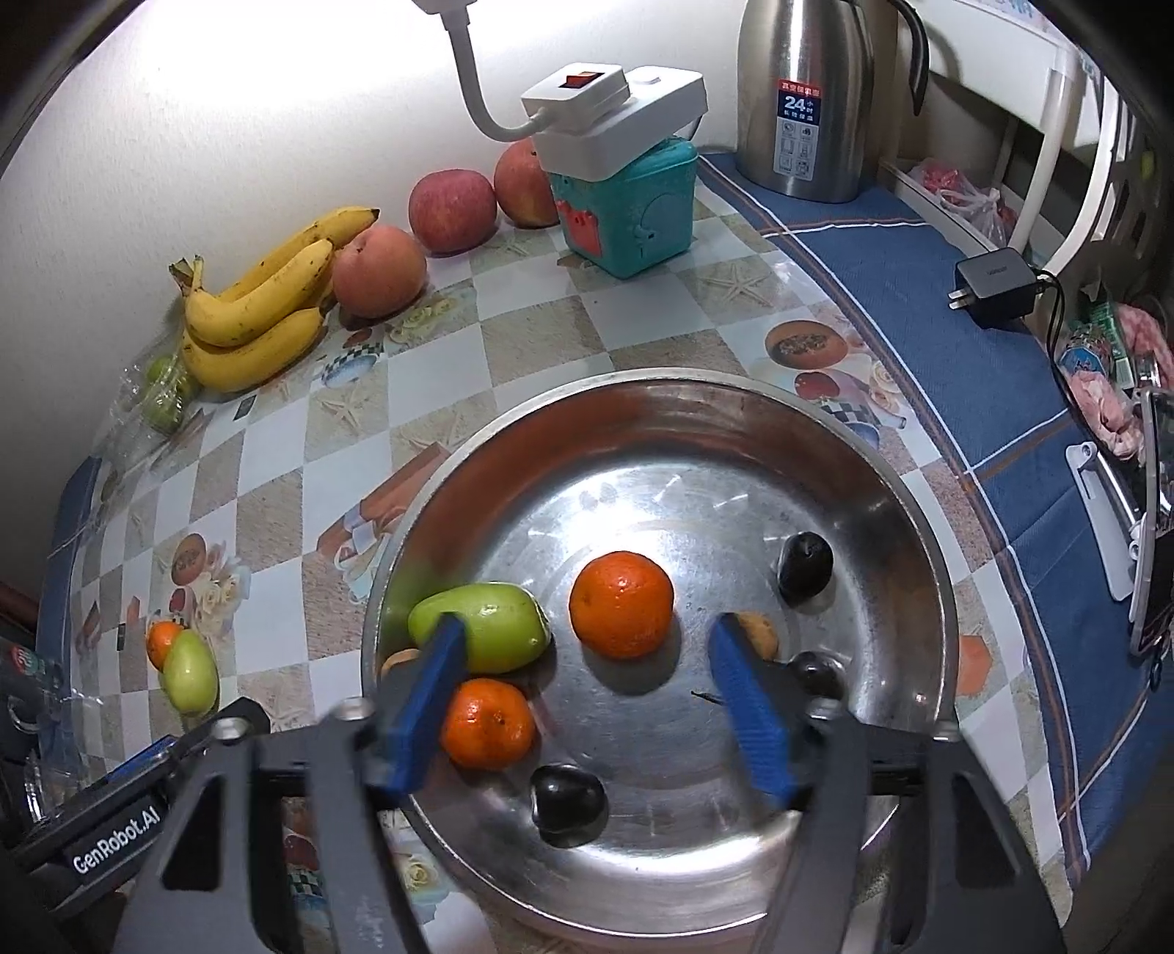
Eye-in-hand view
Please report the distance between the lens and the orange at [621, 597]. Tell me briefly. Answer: Relative to the camera, the orange at [621, 597] sits at a depth of 15.3 centimeters.
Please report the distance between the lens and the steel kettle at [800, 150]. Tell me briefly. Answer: Relative to the camera, the steel kettle at [800, 150] sits at a depth of 26.5 centimeters.
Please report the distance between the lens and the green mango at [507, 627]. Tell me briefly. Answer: Relative to the camera, the green mango at [507, 627] sits at a depth of 15.8 centimeters.
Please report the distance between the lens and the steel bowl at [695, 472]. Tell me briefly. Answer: Relative to the camera, the steel bowl at [695, 472] sits at a depth of 20.5 centimeters.
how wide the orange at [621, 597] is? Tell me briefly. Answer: Edge to edge, the orange at [621, 597] spans 3.7 centimeters.
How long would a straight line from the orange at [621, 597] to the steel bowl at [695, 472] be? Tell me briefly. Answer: The orange at [621, 597] and the steel bowl at [695, 472] sit about 8.1 centimeters from each other.
